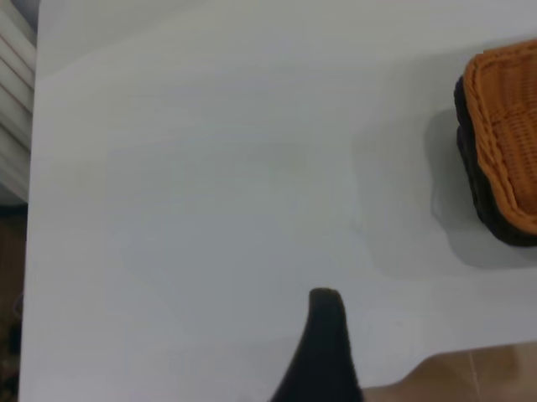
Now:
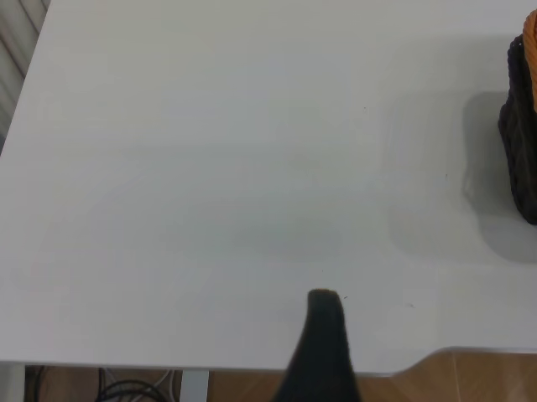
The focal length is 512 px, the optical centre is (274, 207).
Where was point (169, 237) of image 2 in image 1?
[188, 296]
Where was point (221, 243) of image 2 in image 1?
[232, 294]
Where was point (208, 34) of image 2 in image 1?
[185, 95]
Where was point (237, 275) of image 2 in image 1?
[251, 320]
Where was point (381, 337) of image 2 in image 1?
[379, 354]
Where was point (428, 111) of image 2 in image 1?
[393, 138]
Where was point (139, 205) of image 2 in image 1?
[157, 272]
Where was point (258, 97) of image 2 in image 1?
[241, 150]
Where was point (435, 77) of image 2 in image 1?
[394, 103]
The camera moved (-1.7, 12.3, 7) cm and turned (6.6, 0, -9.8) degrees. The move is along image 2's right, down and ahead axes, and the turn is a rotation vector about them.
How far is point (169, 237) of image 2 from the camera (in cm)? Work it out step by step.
In image 1: (188, 296)
Lens distortion: small
Without the rotation = (188, 296) rotated by (-6.6, 0, 9.8) degrees = (166, 341)
Disparity in y = 341 - 237 = 104 px
Pixels from centre = 341 - 207 = 134 px
Depth = (focal length · move down - pixels from centre · move ahead) / disparity = (512 · 12.3 - 134 · 7) / 104 = (6297.6 - 938) / 104 = 5359.6 / 104 = 51.5 cm
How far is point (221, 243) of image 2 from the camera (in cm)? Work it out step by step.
In image 1: (232, 294)
Lens distortion: small
Without the rotation = (232, 294) rotated by (-6.6, 0, 9.8) degrees = (211, 347)
Disparity in y = 347 - 243 = 104 px
Pixels from centre = 347 - 207 = 140 px
Depth = (focal length · move down - pixels from centre · move ahead) / disparity = (512 · 12.3 - 140 · 7) / 104 = (6297.6 - 980) / 104 = 5317.6 / 104 = 51.1 cm
